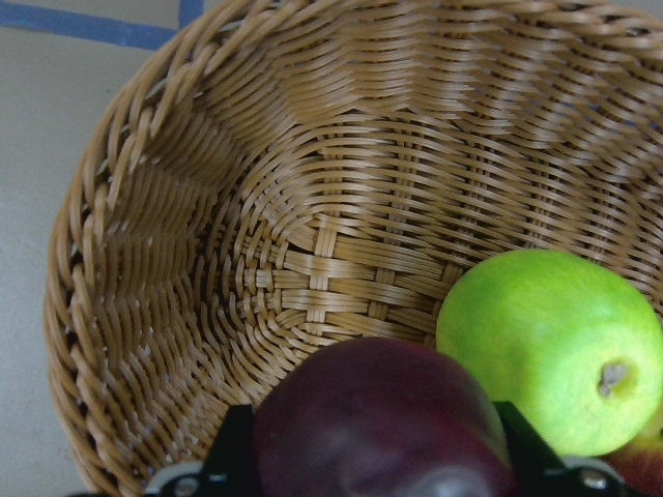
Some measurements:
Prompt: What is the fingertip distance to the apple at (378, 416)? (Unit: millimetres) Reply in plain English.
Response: From the end effector fingertips to the apple at (378, 416) it is 41 millimetres.

